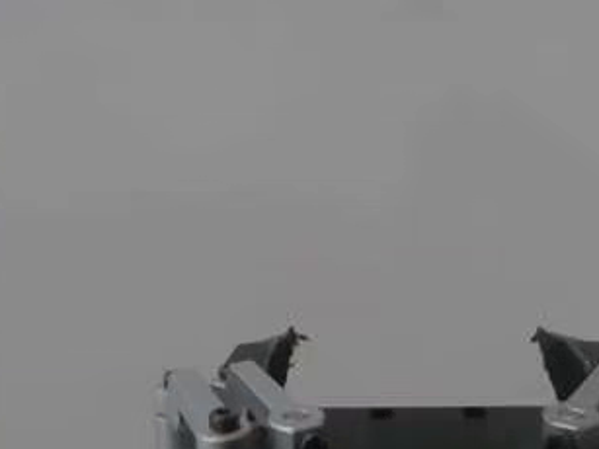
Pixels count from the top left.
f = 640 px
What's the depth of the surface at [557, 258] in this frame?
Looks like 61.5 cm.
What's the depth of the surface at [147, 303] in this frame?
Looks like 68.8 cm.
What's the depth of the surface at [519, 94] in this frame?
Looks like 60.2 cm.
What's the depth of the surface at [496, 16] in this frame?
Looks like 59.2 cm.
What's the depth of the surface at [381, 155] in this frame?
Looks like 64.0 cm.
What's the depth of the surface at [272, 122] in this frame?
Looks like 64.1 cm.
